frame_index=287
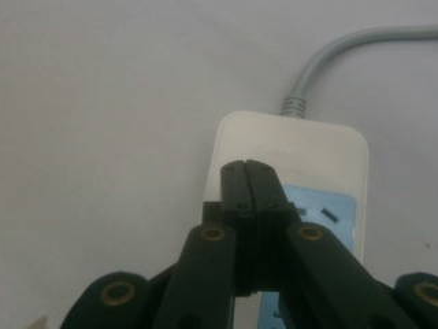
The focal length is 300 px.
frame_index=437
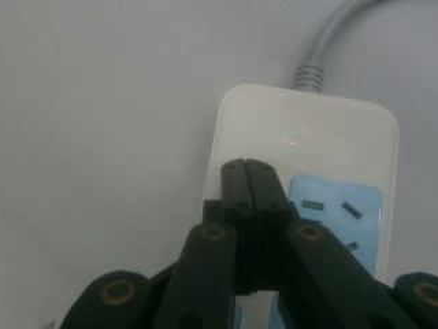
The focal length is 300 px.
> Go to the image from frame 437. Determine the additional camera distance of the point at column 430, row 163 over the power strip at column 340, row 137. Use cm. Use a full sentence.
The camera's distance to the point at column 430, row 163 is greater than its distance to the power strip at column 340, row 137 by 2.7cm.
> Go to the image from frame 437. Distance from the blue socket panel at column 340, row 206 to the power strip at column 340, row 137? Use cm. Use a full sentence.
The direct distance between the power strip at column 340, row 137 and the blue socket panel at column 340, row 206 works out to 2.6cm.
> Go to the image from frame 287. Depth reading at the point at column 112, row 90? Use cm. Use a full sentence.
The z-distance from the camera to the point at column 112, row 90 is 18.1cm.
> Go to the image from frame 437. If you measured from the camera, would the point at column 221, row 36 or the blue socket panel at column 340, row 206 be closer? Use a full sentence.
Measured from the camera, the closer of the point at column 221, row 36 and the blue socket panel at column 340, row 206 is the blue socket panel at column 340, row 206.
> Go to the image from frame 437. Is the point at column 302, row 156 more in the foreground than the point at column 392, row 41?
Yep
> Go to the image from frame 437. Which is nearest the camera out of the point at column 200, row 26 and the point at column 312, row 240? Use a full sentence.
Checking the point at column 200, row 26 against the point at column 312, row 240, the one with less depth is the point at column 312, row 240.
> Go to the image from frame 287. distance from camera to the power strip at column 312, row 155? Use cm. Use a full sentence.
The power strip at column 312, row 155 appears at a camera distance of 13.5cm.
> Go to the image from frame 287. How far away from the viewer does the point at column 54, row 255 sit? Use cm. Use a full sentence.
The z-distance from the camera to the point at column 54, row 255 is 15.6cm.
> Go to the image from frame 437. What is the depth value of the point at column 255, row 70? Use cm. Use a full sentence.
The photo places the point at column 255, row 70 at a depth of 14.8cm.
